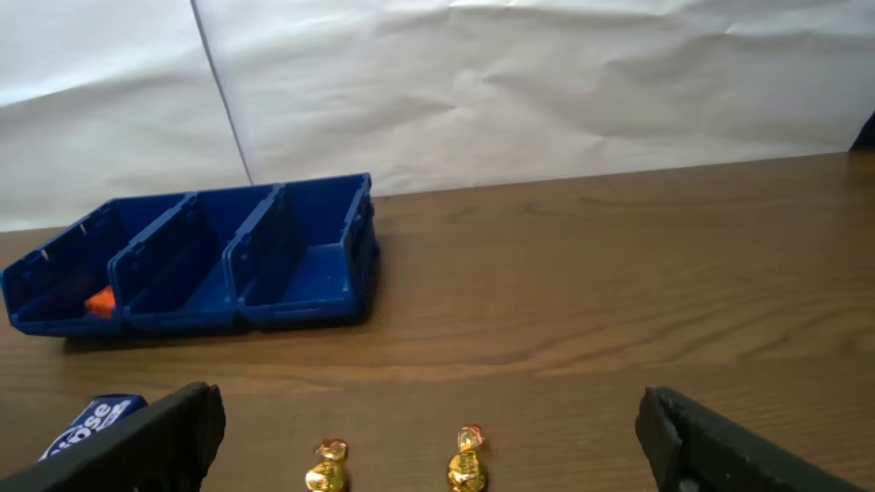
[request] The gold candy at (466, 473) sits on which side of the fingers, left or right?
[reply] right
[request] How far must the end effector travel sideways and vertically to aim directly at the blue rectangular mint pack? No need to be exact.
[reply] 225mm to the left, then 166mm down
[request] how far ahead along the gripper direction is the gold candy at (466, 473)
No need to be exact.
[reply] 88mm
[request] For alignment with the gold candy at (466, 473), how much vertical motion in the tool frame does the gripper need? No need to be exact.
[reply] 156mm down
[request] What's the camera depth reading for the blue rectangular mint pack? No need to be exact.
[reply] 305mm
